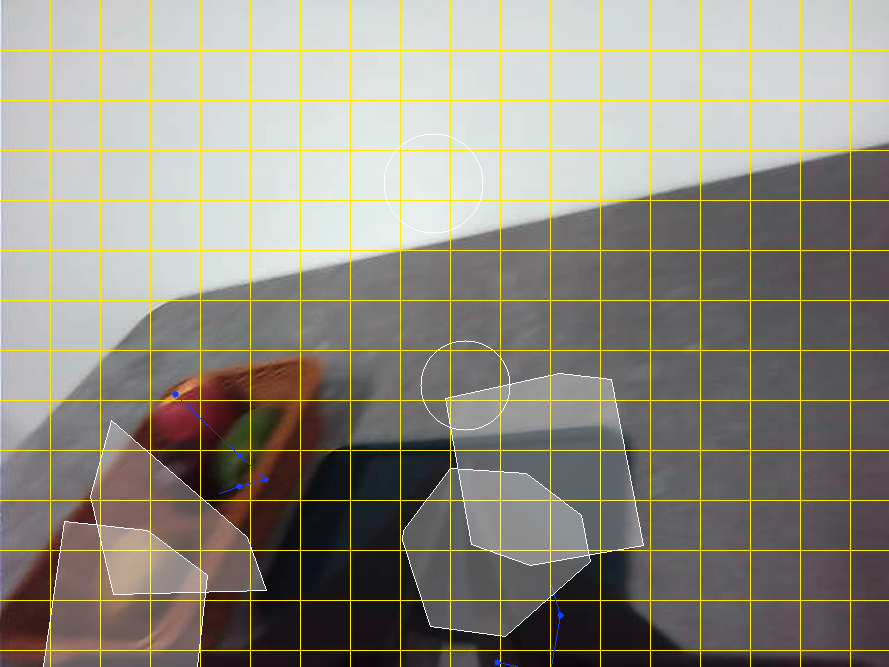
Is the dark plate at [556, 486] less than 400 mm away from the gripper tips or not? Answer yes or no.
yes
